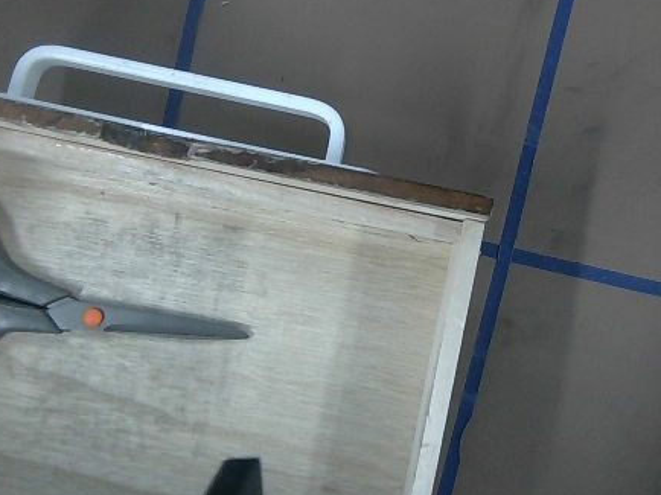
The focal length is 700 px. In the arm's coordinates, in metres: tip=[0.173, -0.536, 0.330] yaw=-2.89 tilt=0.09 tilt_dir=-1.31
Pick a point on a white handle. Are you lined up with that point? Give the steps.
White handle: at (37, 60)
Going straight down, the gripper lands at: (447, 327)
Offset right in the image ≈ -0.205 m
Offset up in the image ≈ 0.136 m
Image right, in the arm's axes = (cos(yaw), sin(yaw)) = (cos(-2.89), sin(-2.89)) = (-0.969, -0.249)
Image up, in the arm's axes = (-sin(yaw), cos(yaw)) = (0.249, -0.969)
Move = offset right × image right + offset up × image up = -0.205 × (-0.969, -0.249) + 0.136 × (0.249, -0.969) = (0.233, -0.081) m
New position = tip + move = (0.173, -0.536) + (0.233, -0.081) = (0.406, -0.617) m
Length of the move = √(0.233² + (-0.081)²) = 0.247 m
Lined up (within 0.02 m)? 0.247 ≥ 0.02, so no
